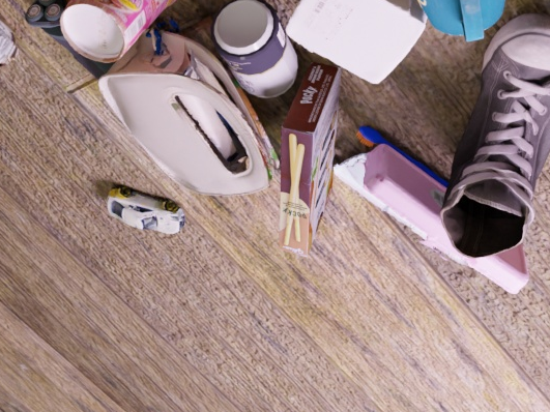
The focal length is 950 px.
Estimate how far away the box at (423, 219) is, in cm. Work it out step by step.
Edge pixels: (354, 156), (524, 287)
True size ≈ 22.5 cm
Apparent size = √((524 - 354)² + (287 - 156)²) = 215 px
Distance from the camera = focal length · true size / apparent size = 950 · 22.5 / 215 = 99.4 cm
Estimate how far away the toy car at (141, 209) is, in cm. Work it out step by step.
Edge pixels: (106, 200), (185, 223)
True size ≈ 10.6 cm
Apparent size = √((185 - 106)² + (223 - 200)²) = 82 px
Distance from the camera = focal length · true size / apparent size = 950 · 10.6 / 82 = 122.8 cm
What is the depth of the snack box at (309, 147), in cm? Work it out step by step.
Edge pixels: (315, 63), (297, 254)
True size ≈ 20.0 cm
Apparent size = √((315 - 297)² + (254 - 63)²) = 192 px
Distance from the camera = focal length · true size / apparent size = 950 · 20.0 / 192 = 99.0 cm
